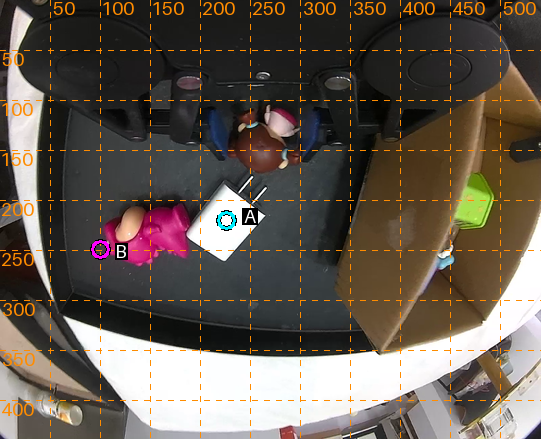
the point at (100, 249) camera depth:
18.9 cm
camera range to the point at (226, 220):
17.5 cm
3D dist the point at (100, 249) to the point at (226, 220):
12.3 cm
